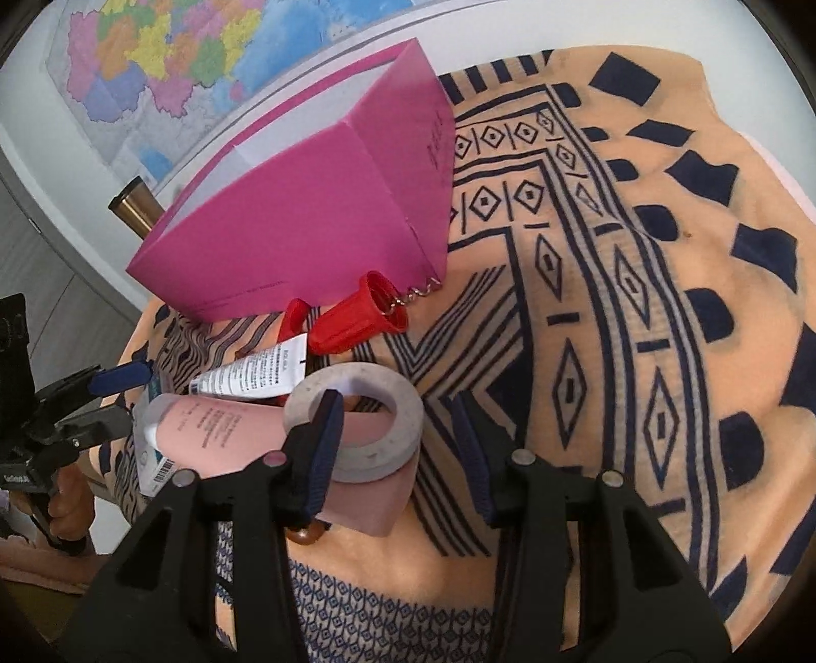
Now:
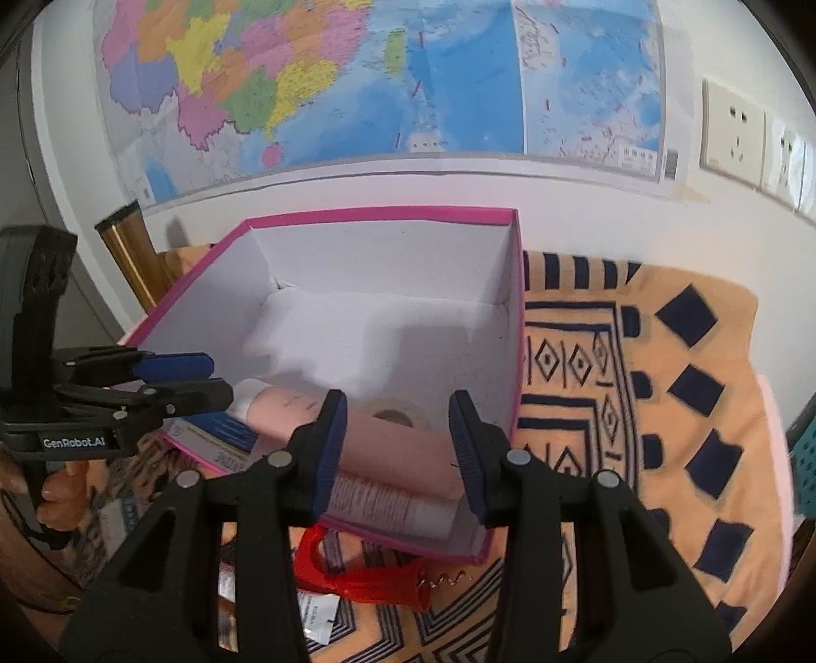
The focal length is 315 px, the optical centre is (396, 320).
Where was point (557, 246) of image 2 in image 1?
[475, 60]
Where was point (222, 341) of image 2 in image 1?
[228, 234]
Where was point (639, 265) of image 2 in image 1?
[551, 51]
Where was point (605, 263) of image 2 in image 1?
[520, 58]
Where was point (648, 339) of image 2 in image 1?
[592, 105]
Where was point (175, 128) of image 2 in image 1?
[155, 112]
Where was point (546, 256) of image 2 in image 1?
[467, 70]
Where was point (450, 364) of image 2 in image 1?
hidden
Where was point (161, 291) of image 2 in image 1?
hidden
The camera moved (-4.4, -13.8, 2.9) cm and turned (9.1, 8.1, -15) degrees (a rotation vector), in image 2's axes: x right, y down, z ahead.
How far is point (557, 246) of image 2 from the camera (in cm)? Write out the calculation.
Match in image 1: (475, 60)
Lens distortion: too large to triangulate
Depth ~ 26.9 cm
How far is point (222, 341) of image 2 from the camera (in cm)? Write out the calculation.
Match in image 1: (228, 234)
Lens distortion: too large to triangulate
Depth ~ 31.1 cm
